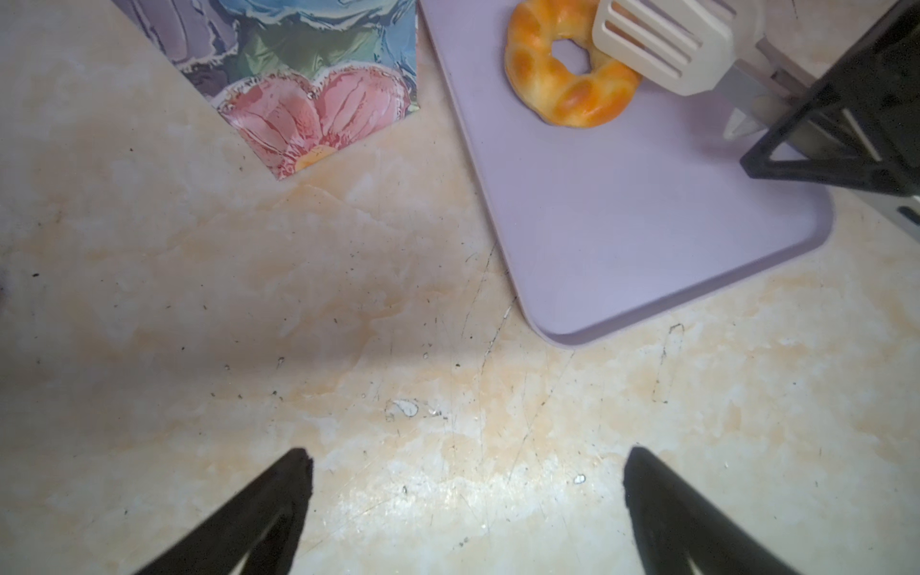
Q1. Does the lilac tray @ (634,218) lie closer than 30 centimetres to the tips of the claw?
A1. Yes.

